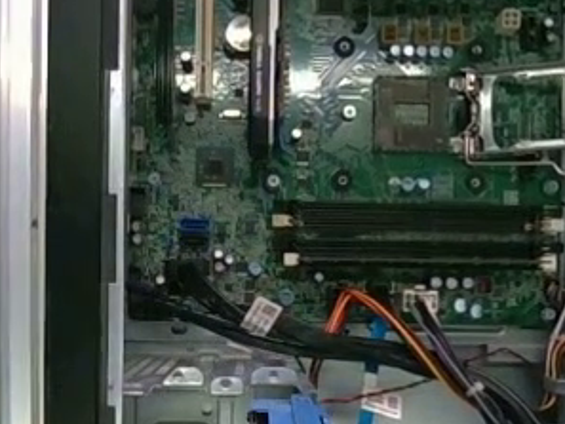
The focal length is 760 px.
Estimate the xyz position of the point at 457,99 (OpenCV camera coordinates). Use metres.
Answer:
(0.099, -0.062, 0.441)

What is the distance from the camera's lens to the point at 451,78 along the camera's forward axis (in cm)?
44.1

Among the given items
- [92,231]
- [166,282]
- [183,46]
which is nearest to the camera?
[92,231]

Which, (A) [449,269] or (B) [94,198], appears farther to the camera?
(A) [449,269]

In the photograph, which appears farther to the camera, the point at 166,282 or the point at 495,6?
the point at 495,6

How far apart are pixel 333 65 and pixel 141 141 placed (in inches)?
4.57

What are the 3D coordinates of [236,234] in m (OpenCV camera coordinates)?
(-0.026, 0.013, 0.424)

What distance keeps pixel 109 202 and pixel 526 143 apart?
0.251 metres

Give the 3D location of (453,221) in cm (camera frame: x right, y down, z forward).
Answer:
(9.5, 0.6, 42.6)

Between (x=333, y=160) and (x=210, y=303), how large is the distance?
0.119m

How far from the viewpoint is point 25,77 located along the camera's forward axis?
0.448m

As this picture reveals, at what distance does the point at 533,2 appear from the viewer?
0.448 meters

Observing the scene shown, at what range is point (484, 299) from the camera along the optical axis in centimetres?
42.9

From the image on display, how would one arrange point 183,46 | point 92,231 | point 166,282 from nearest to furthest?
point 92,231
point 166,282
point 183,46

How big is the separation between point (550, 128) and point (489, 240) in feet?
0.243

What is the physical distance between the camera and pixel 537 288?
43.3cm

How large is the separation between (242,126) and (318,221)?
0.069 meters

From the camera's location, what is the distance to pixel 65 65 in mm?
270

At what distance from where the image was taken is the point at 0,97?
1.461ft

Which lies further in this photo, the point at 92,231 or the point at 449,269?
the point at 449,269

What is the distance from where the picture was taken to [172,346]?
42.6 cm

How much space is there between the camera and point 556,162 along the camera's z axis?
44.0 cm

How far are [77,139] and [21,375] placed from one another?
0.709 feet
